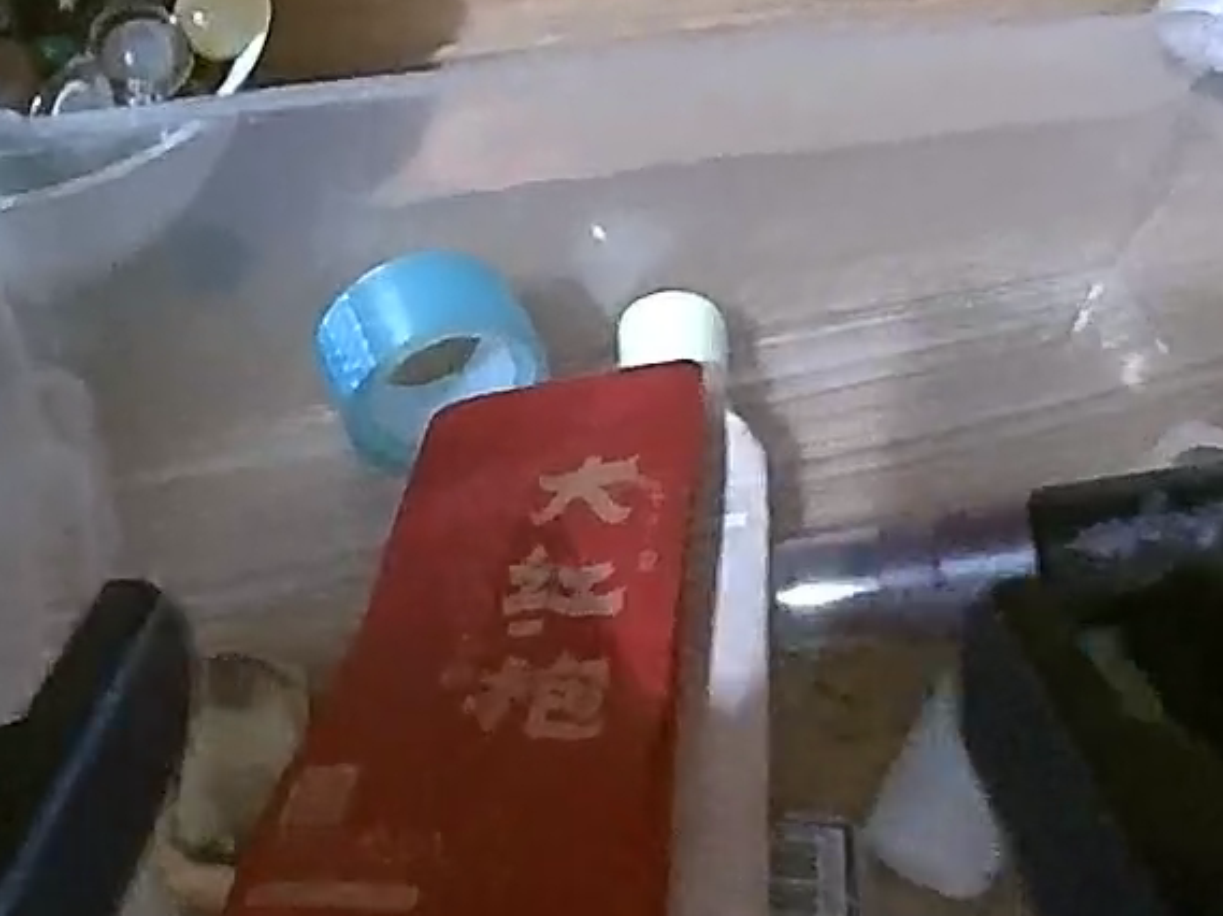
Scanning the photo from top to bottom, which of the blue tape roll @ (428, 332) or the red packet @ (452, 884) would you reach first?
the blue tape roll

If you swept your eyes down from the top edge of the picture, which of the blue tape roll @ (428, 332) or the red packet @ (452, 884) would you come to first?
the blue tape roll

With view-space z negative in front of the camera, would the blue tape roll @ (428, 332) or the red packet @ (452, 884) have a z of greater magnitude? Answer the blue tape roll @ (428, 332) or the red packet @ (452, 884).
the blue tape roll

